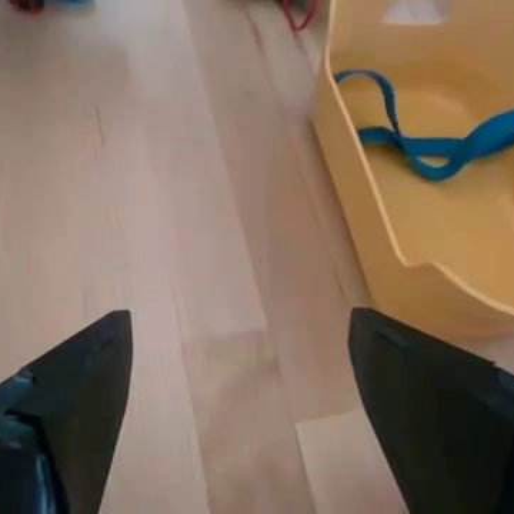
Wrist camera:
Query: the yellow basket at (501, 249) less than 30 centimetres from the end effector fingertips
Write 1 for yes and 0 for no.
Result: 1
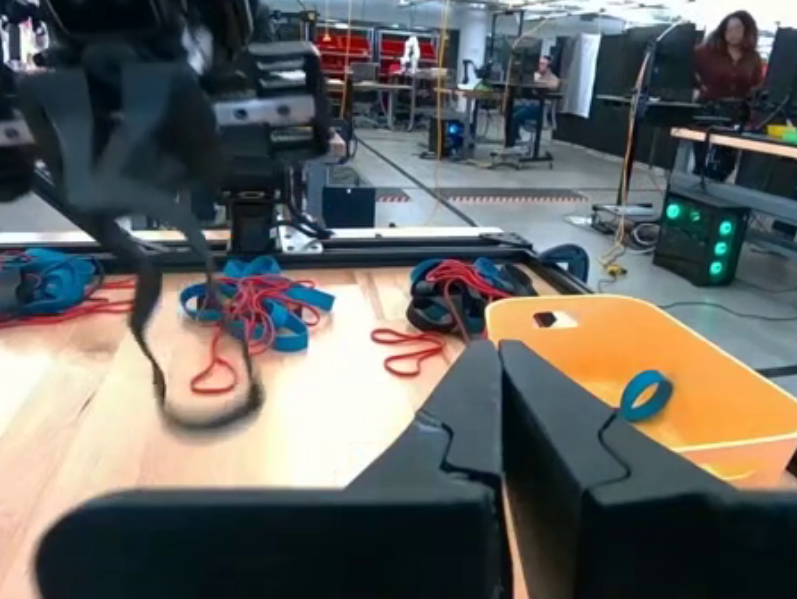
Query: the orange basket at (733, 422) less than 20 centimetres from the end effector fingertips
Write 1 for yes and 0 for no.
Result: 0
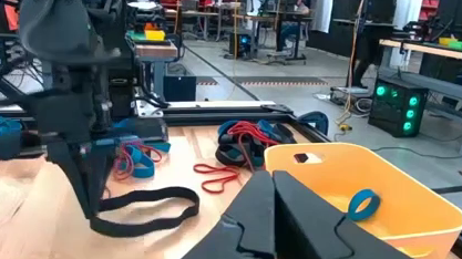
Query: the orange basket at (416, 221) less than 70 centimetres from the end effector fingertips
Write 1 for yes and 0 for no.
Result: 1
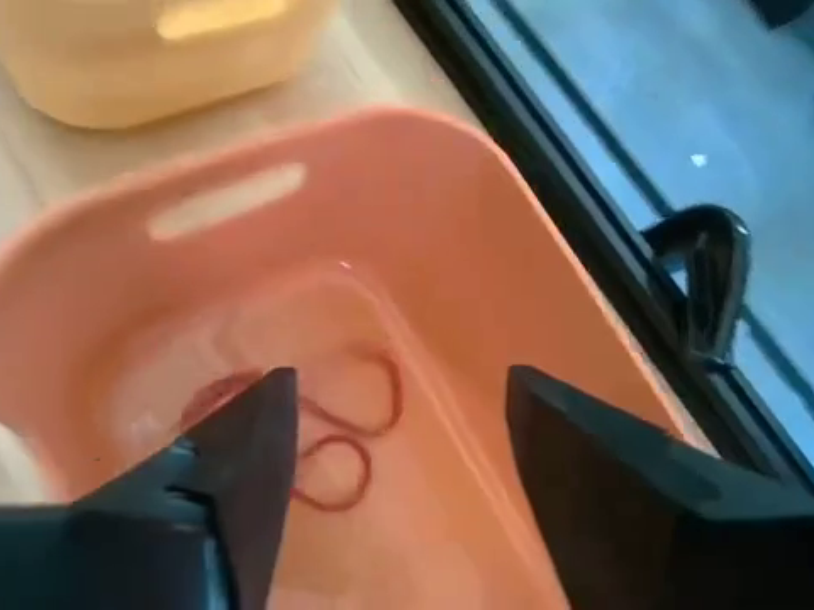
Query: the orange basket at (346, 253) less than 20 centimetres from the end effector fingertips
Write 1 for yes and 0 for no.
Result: 1
